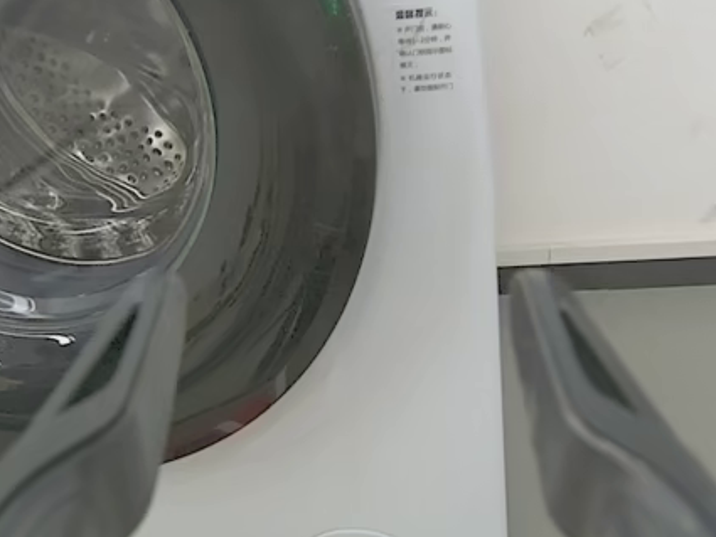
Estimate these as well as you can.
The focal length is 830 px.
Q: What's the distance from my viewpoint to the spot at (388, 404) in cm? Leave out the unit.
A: 56.6
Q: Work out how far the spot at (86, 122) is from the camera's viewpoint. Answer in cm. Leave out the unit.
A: 54.1
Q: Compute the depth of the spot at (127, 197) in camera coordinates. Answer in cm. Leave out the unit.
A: 56.7
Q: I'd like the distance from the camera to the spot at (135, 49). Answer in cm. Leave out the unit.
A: 50.7
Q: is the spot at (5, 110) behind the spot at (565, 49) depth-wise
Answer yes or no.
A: no
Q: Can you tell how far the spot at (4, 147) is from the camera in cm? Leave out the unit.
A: 55.6
